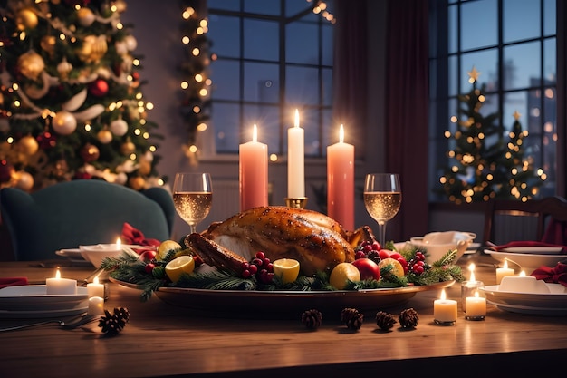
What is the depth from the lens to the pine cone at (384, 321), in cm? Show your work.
Edge pixels: (375, 321), (396, 321)
Real size parallel to the image plane ≈ 2.6 cm
Size in the image = 396 − 375 = 21 px
Focal length ≈ 690 px
Depth = focal length × real size ÷ size in the image = 690 × 2.6 ÷ 21 = 85.4 cm
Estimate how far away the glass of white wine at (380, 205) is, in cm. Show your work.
Edge pixels: (382, 173), (382, 247)
Real size parallel to the image plane ≈ 15.7 cm
Size in the image = 247 − 173 = 74 px
Depth = focal length × real size ÷ size in the image = 690 × 15.7 ÷ 74 = 146.4 cm
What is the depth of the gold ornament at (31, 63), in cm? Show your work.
Edge pixels: (19, 56), (41, 72)
Real size parallel to the image plane ≈ 17.5 cm
Size in the image = √((41 − 19)² + (72 − 56)²) = 27 px
Depth = focal length × real size ÷ size in the image = 690 × 17.5 ÷ 27 = 447.2 cm
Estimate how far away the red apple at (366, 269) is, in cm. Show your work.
Edge pixels: (354, 265), (378, 265)
Real size parallel to the image plane ≈ 3.4 cm
Size in the image = 378 − 354 = 24 px
Depth = focal length × real size ÷ size in the image = 690 × 3.4 ÷ 24 = 97.8 cm
